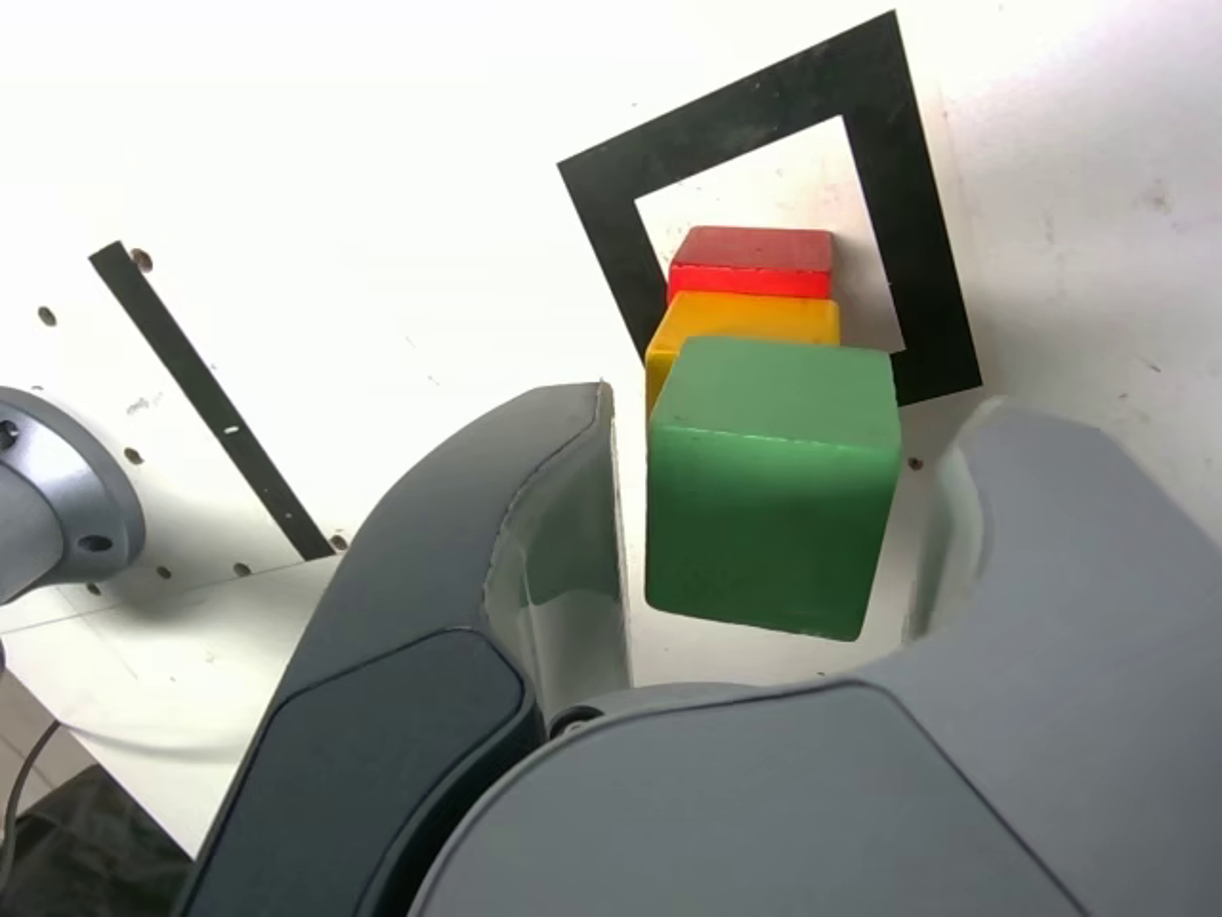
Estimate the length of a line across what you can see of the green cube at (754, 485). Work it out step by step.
Real size: about 3.7 cm
Endpoints: (648, 476), (892, 498)
Size in pixels = sqrt((892 - 648)^2 + (498 - 476)^2) = 245 px
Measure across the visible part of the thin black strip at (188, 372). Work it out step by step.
Real size: about 15.0 cm
Endpoints: (103, 250), (318, 559)
Size in pixels = sqrt((318 - 103)^2 + (559 - 250)^2) = 376 px
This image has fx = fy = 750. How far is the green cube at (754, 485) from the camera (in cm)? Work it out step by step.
Distance from the camera = focal length * real size / size in pixels = 750 * 3.7 / 245 = 11.3 cm
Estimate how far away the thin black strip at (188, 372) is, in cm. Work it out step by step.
Distance from the camera = focal length * real size / size in pixels = 750 * 15.0 / 376 = 29.9 cm
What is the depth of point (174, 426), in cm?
32.0
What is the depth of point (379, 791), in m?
0.06
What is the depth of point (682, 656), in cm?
31.1
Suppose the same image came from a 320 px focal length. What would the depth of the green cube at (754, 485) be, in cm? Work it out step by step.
Distance from the camera = focal length * real size / size in pixels = 320 * 3.7 / 245 = 4.8 cm
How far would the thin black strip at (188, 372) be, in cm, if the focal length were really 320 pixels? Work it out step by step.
Distance from the camera = focal length * real size / size in pixels = 320 * 15.0 / 376 = 12.8 cm
